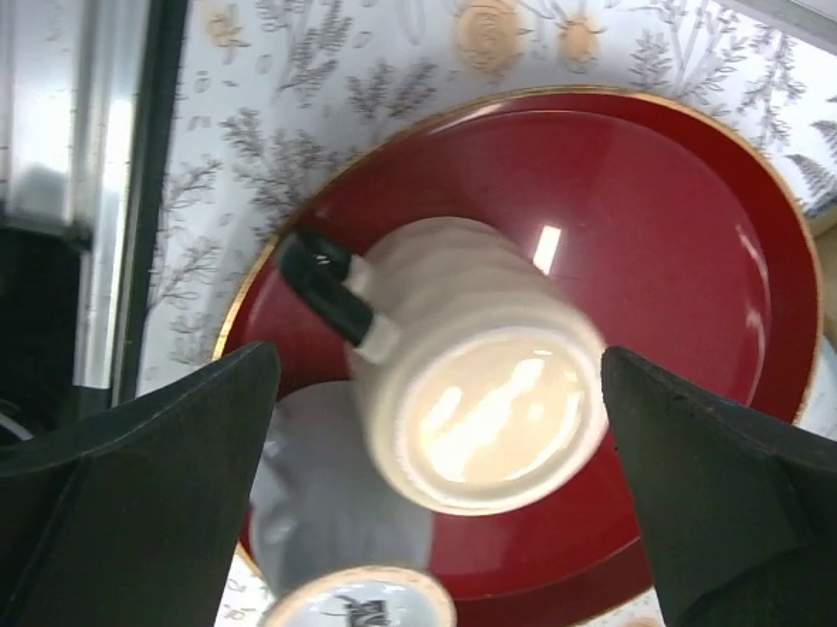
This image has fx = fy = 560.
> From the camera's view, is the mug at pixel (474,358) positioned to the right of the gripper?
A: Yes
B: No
A
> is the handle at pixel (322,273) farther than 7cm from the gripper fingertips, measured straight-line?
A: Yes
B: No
B
